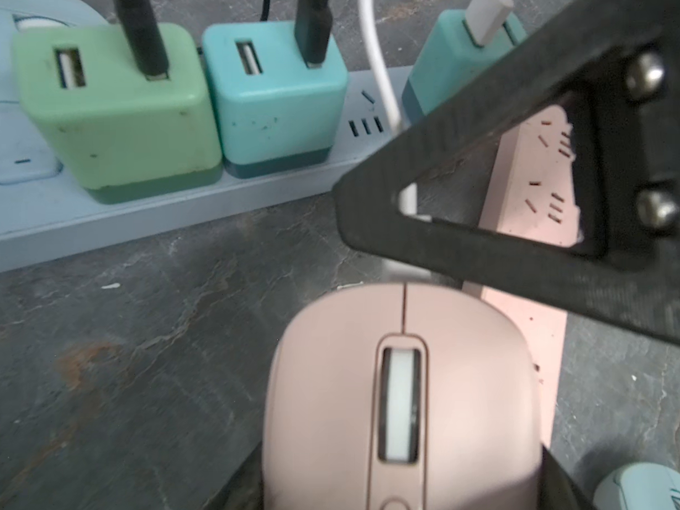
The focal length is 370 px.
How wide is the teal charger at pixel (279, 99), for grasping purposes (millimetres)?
40 millimetres
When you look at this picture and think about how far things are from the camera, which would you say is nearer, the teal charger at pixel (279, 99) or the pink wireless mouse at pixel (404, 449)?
The pink wireless mouse
